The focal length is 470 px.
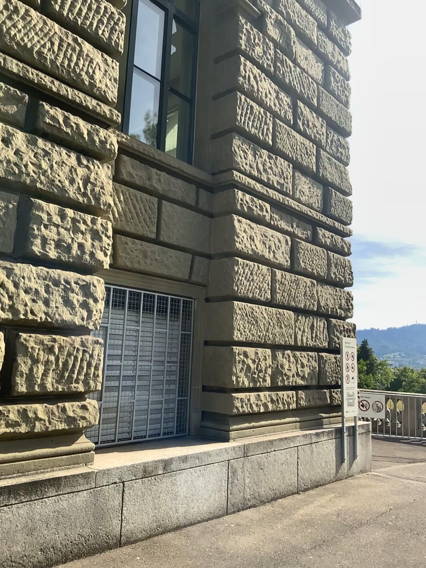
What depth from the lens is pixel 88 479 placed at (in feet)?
11.7

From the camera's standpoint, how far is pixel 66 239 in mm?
3777

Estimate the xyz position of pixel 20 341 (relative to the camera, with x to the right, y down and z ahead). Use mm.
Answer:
(-1384, 460, 3420)

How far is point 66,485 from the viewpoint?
11.3 ft

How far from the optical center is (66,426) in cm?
361

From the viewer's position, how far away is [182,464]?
430 centimetres

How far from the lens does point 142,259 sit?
16.0 ft

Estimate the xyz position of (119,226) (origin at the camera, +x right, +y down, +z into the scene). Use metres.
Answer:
(-0.88, -0.49, 4.55)

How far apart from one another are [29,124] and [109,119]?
83cm

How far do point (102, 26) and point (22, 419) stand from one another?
3.40m

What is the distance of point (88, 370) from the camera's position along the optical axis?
3.80 meters

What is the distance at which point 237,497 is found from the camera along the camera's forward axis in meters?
4.75

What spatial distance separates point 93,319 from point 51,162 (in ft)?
4.25

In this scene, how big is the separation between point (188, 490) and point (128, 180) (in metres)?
2.99

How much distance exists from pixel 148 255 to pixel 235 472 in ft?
7.80

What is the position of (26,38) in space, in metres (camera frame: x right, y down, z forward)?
(-1.43, -1.84, 3.65)

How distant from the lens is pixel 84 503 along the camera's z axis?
3512 mm
